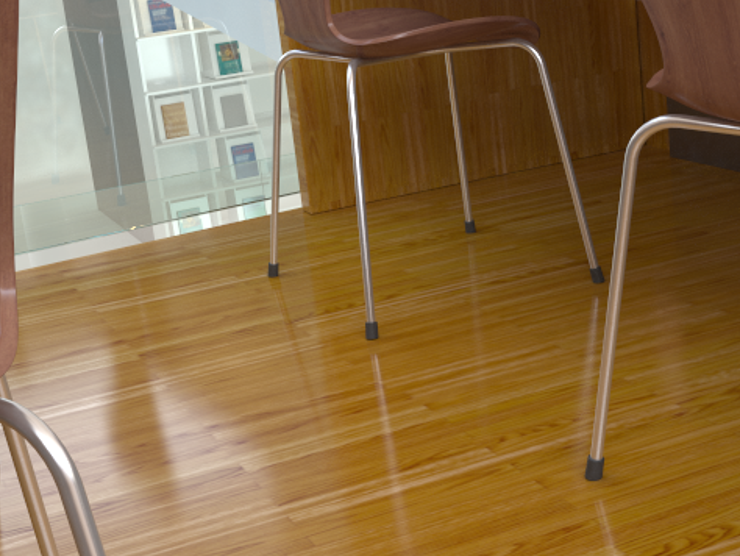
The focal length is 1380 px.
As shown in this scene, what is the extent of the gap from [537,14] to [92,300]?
1088 millimetres

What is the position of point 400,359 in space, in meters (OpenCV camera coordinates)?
(0.04, 0.11, 1.78)

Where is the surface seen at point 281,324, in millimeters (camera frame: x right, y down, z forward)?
(-127, 66, 1993)

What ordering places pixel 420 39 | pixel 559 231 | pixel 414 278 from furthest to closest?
1. pixel 559 231
2. pixel 414 278
3. pixel 420 39

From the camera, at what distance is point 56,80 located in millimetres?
2427

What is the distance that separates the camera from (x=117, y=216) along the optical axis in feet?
8.29

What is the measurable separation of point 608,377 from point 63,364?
887 mm

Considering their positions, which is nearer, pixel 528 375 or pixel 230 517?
pixel 230 517

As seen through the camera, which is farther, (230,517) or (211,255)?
(211,255)

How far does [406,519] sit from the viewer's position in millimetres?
1339

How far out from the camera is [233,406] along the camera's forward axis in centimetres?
169

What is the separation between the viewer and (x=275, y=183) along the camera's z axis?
2.18 metres

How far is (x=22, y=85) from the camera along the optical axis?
7.88ft

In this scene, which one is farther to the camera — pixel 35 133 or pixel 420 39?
pixel 35 133

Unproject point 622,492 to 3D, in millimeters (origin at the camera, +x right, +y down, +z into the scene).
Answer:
(243, 207, 1339)

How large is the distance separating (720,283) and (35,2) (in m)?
1.26

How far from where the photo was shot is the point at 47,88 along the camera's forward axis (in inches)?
95.3

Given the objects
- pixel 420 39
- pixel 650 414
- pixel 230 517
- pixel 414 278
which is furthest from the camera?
pixel 414 278

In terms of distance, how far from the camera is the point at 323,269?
2.25m

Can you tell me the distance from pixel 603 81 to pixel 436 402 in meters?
1.39

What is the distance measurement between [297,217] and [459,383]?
1018 mm

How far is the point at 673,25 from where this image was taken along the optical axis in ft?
3.75

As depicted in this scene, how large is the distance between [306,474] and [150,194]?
1.18 metres
